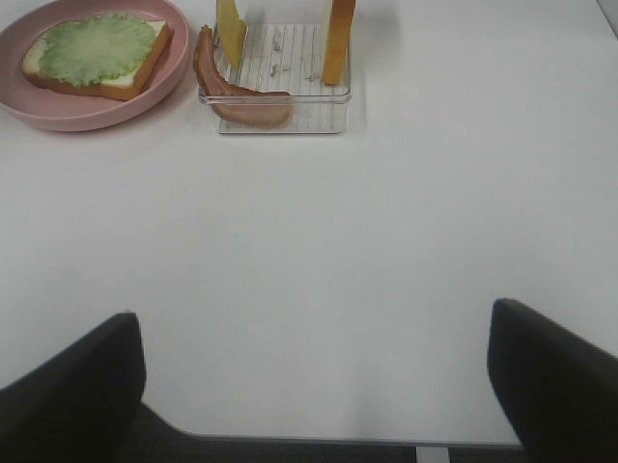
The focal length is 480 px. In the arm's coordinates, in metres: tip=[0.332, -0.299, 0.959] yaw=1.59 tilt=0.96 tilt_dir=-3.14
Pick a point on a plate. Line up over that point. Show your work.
Plate: pixel (48, 110)
Going straight down, the gripper lands at: (294, 460)
Offset right in the image ≈ -0.234 m
Offset up in the image ≈ 0.303 m
Image right, in the arm's axes = (cos(yaw), sin(yaw)) = (cos(1.59), sin(1.59)) = (-0.019, 1.000)
Image up, in the arm's axes = (-sin(yaw), cos(yaw)) = (-1.000, -0.019)
Move = offset right × image right + offset up × image up = -0.234 × (-0.019, 1.000) + 0.303 × (-1.000, -0.019) = (-0.299, -0.240) m
Target = tip + move = (0.332, -0.299) + (-0.299, -0.240) = (0.033, -0.539) m
Distance to move = √((-0.299)² + (-0.240)²) = 0.383 m
Lined up before moving (within 0.02 m)? 0.383 ≥ 0.02, so no
